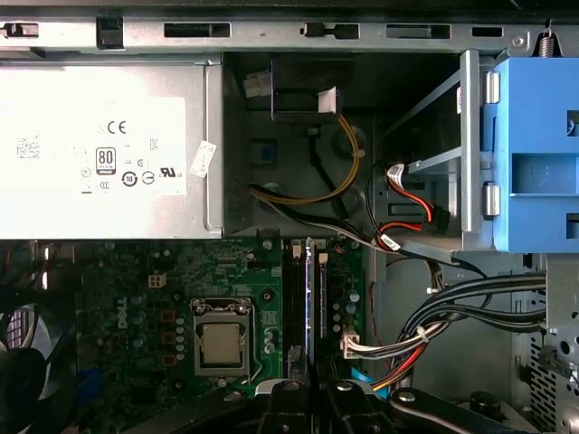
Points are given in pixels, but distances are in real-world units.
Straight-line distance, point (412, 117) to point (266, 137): thirteen centimetres.
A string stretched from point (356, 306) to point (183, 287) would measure fifteen centimetres.
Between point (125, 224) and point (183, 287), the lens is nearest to point (125, 224).
